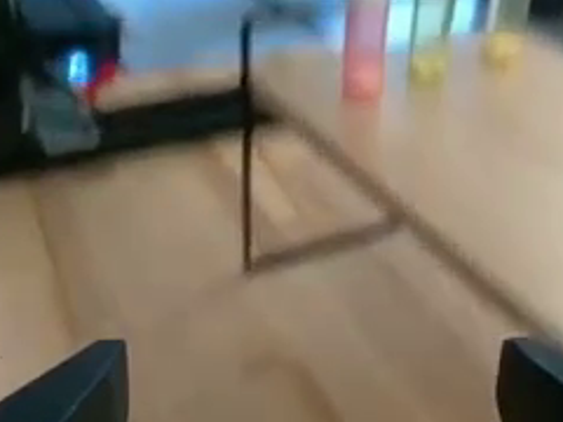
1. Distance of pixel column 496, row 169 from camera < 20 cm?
no
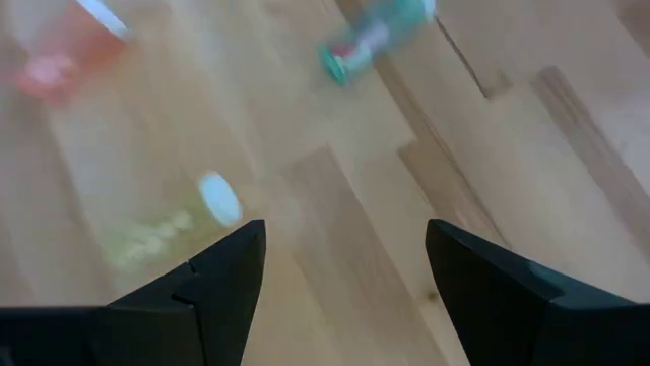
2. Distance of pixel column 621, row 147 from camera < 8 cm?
no
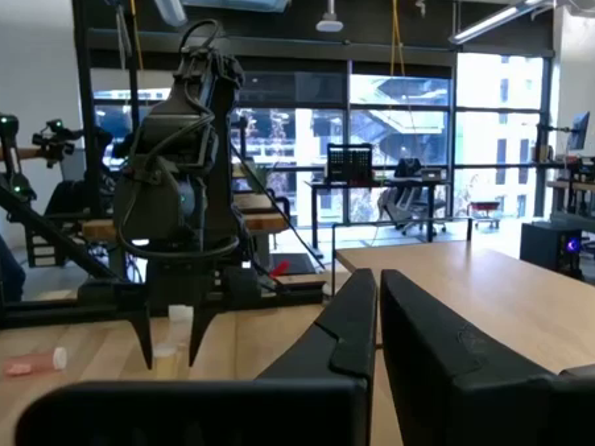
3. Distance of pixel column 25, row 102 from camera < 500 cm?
yes
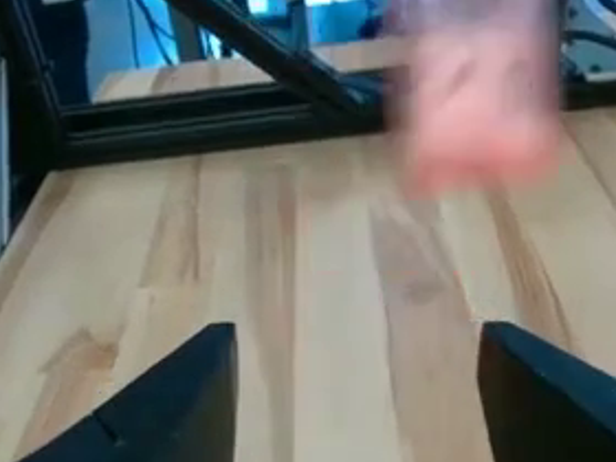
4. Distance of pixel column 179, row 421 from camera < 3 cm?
no
